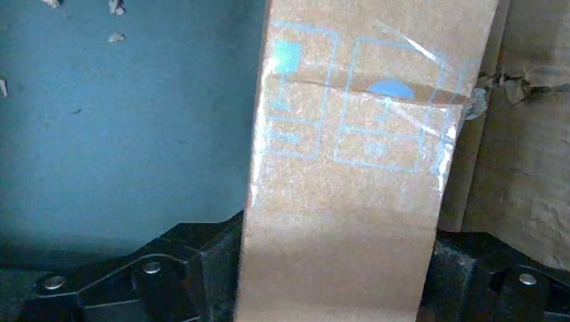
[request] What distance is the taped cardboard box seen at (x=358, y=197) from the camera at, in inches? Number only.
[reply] 5.0
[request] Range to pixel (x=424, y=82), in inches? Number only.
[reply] 4.8
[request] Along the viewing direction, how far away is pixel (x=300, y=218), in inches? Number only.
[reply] 5.1
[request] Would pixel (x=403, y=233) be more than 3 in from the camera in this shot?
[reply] yes
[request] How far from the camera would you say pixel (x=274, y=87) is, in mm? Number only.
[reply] 122
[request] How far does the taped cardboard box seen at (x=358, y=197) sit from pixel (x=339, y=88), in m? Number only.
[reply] 0.029
